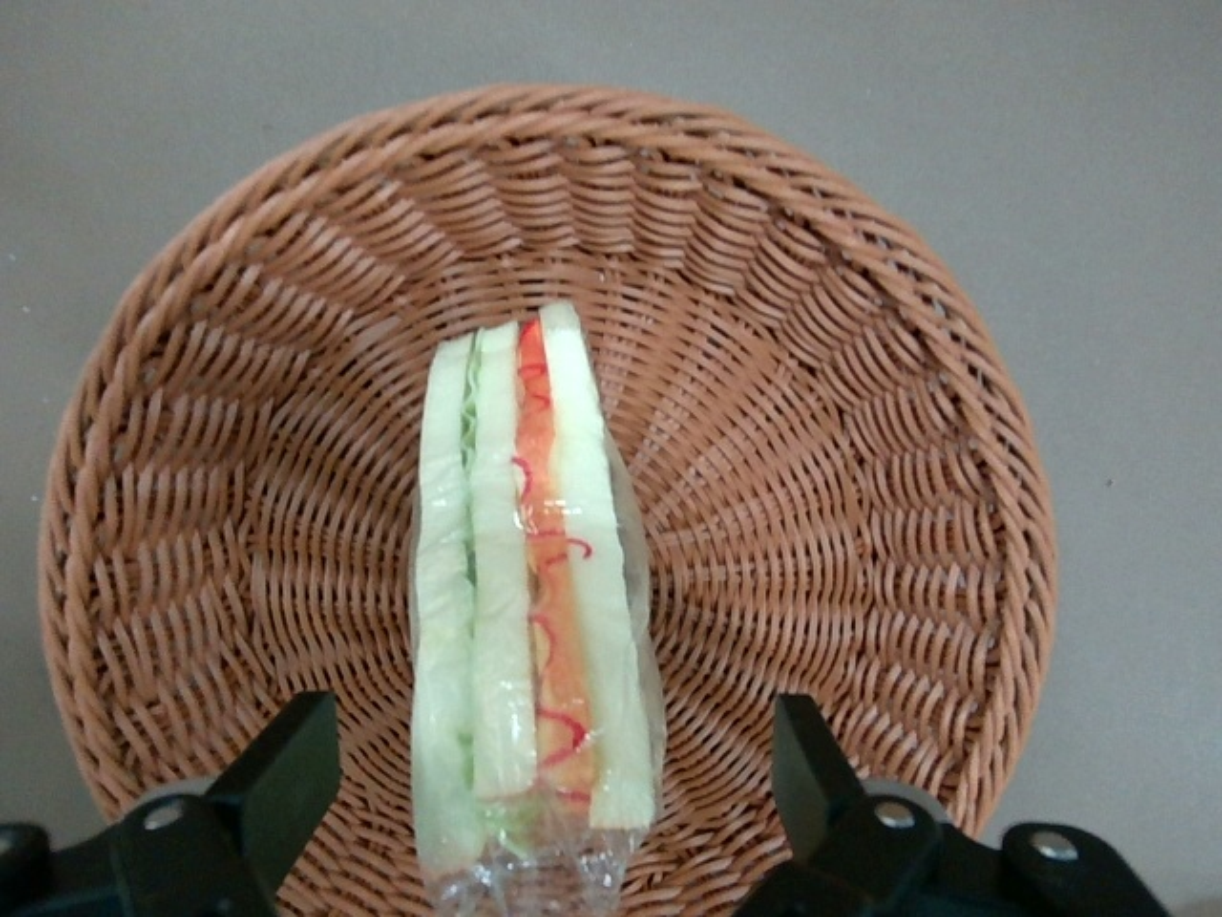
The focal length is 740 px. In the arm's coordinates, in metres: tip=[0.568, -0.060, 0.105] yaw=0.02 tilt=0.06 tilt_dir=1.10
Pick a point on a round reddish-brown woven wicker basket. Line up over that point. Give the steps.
Round reddish-brown woven wicker basket: at (839, 440)
Spot straight below the gripper: (561, 705)
Error right in the image ≈ 0.092 m
Error up in the image ≈ 0.051 m
Image right, in the arm's axes = (cos(yaw), sin(yaw)) = (cos(0.02), sin(0.02)) = (1.000, 0.020)
Image up, in the arm's axes = (-sin(yaw), cos(yaw)) = (-0.020, 1.000)
Move = error right * image right + error up * image up = 0.092 * (1.000, 0.020) + 0.051 * (-0.020, 1.000) = (0.091, 0.053) m
Goal = tip + move = (0.568, -0.060) + (0.091, 0.053) = (0.659, -0.007) m
Length of the move = sqrt(0.091^2 + 0.053^2) = 0.105 m
Lined up before moving (within 0.02 m)? 0.105 >= 0.02, so no
